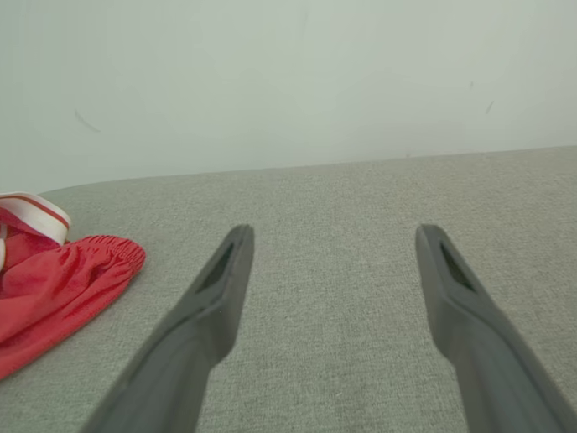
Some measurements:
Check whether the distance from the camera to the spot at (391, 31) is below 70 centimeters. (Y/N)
Y
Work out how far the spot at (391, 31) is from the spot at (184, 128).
Measured in 3D, the distance from the spot at (391, 31) to the spot at (184, 128) is 30.6 centimeters.
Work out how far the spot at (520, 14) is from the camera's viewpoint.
The distance from the camera to the spot at (520, 14) is 48.9 centimeters.
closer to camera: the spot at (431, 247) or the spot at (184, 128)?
Comparing the spot at (431, 247) with the spot at (184, 128), the nearer to the camera is the spot at (431, 247).
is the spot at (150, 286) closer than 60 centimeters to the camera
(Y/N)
Y
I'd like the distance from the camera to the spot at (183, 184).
The photo places the spot at (183, 184) at a depth of 42.3 centimeters.
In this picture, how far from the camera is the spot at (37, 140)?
Seen from the camera, the spot at (37, 140) lies at a depth of 59.1 centimeters.
